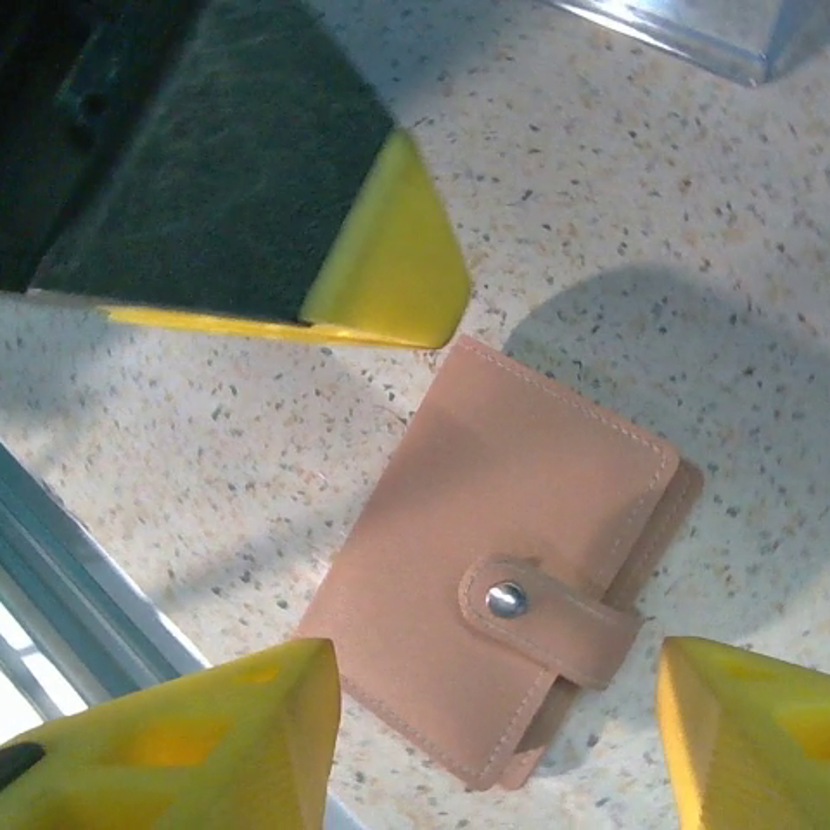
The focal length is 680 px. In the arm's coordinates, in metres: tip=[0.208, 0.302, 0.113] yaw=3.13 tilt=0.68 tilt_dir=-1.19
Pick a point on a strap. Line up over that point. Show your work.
Strap: pixel (554, 616)
Going straight down, the gripper lands at: (592, 610)
Offset right in the picture ≈ -0.009 m
Offset up in the picture ≈ -0.001 m
Picture right, in the arm's axes = (cos(yaw), sin(yaw)) = (cos(3.13), sin(3.13)) = (-1.000, 0.012)
Picture up, in the arm's axes = (-sin(yaw), cos(yaw)) = (-0.012, -1.000)
Move = offset right × picture right + offset up × picture up = -0.009 × (-1.000, 0.012) + (-0.001) × (-0.012, -1.000) = (0.009, 0.001) m
Goal = tip + move = (0.208, 0.302) + (0.009, 0.001) = (0.217, 0.303) m
Distance to move = √(0.009² + 0.001²) = 0.009 m
Lined up to begin with (within 0.02 m)? 0.009 < 0.02, so yes
